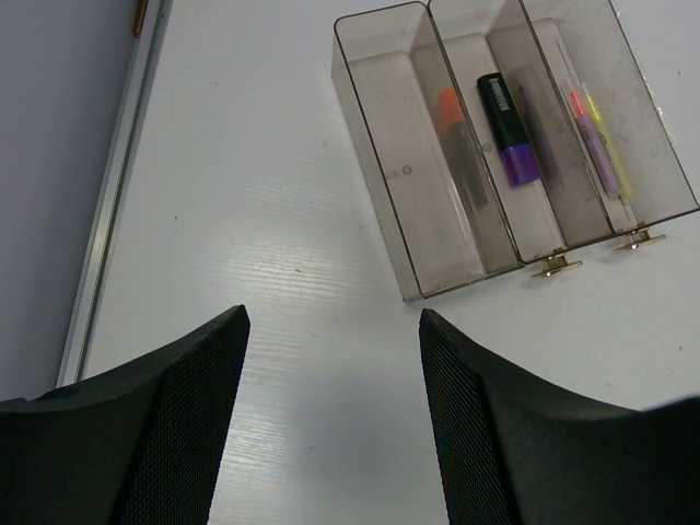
Q: If we want the gripper farther from the metal rail at <111, 197>, do we nudge it right or left?
A: right
Q: In the picture, do the jaws of the gripper sit to the left or to the right of the purple marker at <509, 131>?
A: left
Q: To place the orange marker at <457, 142> at the metal rail at <111, 197>, which direction across the image would it travel, left or right?
A: left
